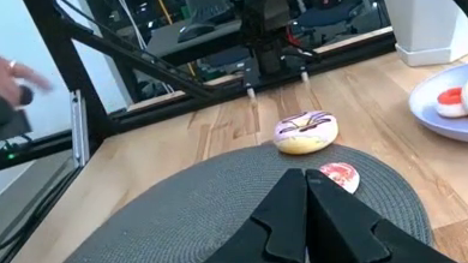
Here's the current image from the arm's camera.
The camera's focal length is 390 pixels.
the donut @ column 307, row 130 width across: 3.0 inches.
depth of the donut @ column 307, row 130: 18.6 inches.
